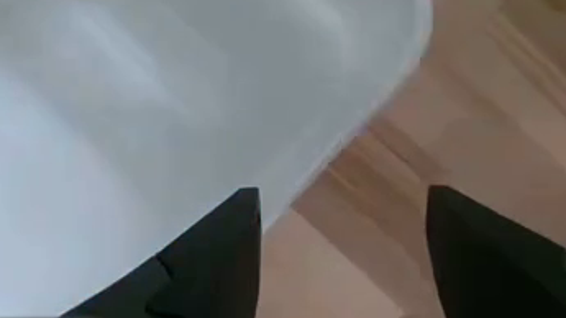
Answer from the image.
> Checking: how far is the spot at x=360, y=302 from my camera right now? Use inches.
The camera is 8.9 in from the spot at x=360, y=302.
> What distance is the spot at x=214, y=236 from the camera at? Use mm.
Somewhere near 80 mm.
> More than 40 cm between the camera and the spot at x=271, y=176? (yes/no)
no
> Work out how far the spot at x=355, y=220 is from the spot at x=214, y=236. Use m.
0.148 m or so.
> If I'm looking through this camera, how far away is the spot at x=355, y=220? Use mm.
222 mm or so.
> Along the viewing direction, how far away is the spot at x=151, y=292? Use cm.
6.4 cm from the camera.
